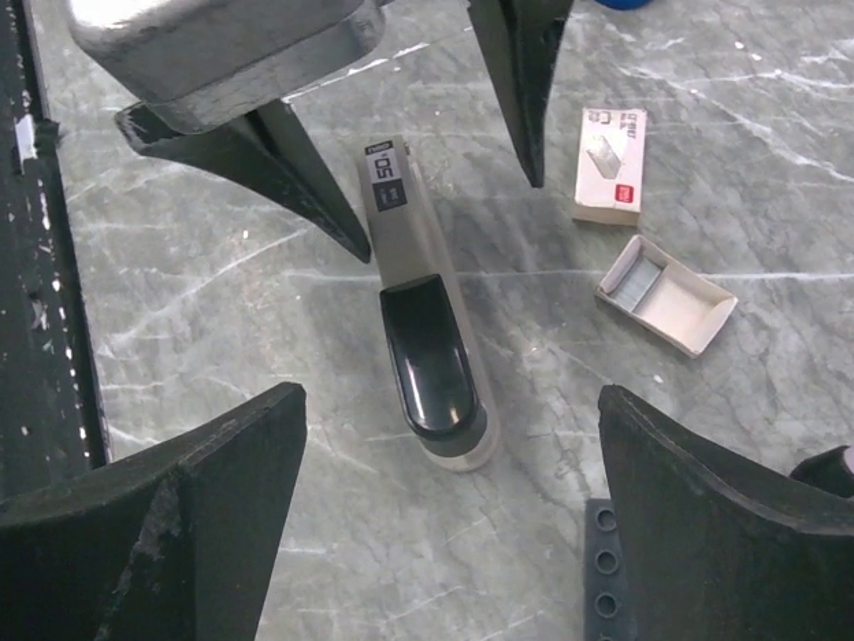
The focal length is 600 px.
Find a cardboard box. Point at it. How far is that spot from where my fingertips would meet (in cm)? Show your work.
Where the fingertips would meet: pixel (448, 400), depth: about 14.9 cm
Cardboard box: pixel (608, 184), depth: about 27.0 cm
Ahead = object depth - fingertip depth = 27.0 - 14.9 = 12.1 cm
Right of the fingertips: about 6.8 cm
Down from the fingertips: about -8.3 cm
Distance = sqrt(ahead^2 + right^2 + down^2) = sqrt(12.1^2 + 6.8^2 + (-8.3)^2) = 16.2 cm
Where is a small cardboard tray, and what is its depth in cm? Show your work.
Position in the image: (652, 288)
Edges: (614, 262), (718, 329)
Size in pixels = sqrt((718 - 614)^2 + (329 - 262)^2) = 124 px
Actual size: about 5.3 cm
Depth = focal length * actual size / size in pixels = 600 * 5.3 / 124 = 25.6 cm
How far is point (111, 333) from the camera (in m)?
0.296
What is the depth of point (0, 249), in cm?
31.3
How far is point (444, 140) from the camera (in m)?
0.305
